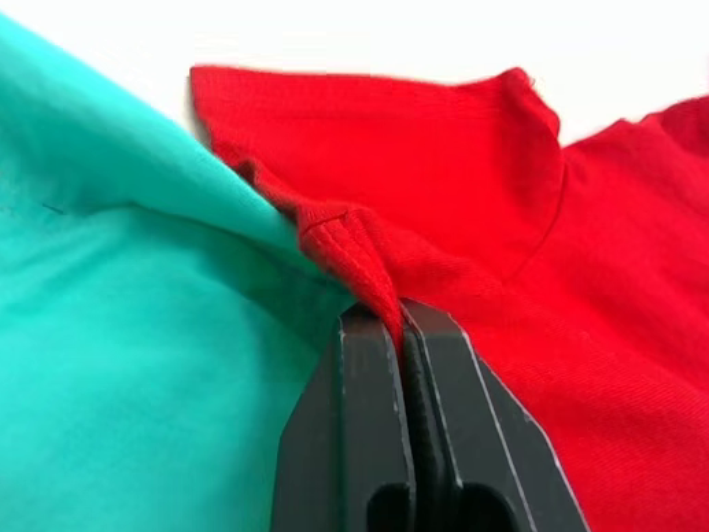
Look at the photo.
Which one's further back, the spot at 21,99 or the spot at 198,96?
The spot at 198,96 lies farther out.
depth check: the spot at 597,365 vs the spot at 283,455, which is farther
The spot at 597,365 is the more distant one.
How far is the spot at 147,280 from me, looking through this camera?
It's about 0.095 metres away.
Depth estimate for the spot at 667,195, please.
About 0.171 metres from the camera.
